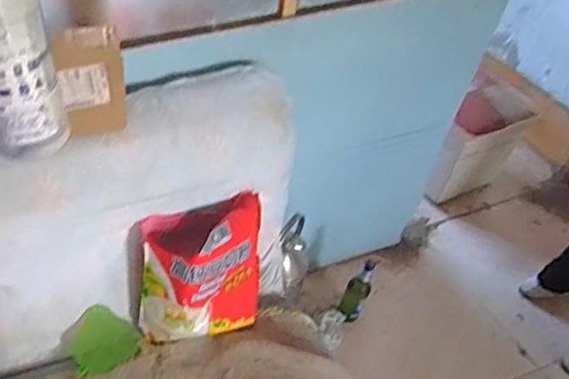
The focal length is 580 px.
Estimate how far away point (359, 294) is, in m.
1.631
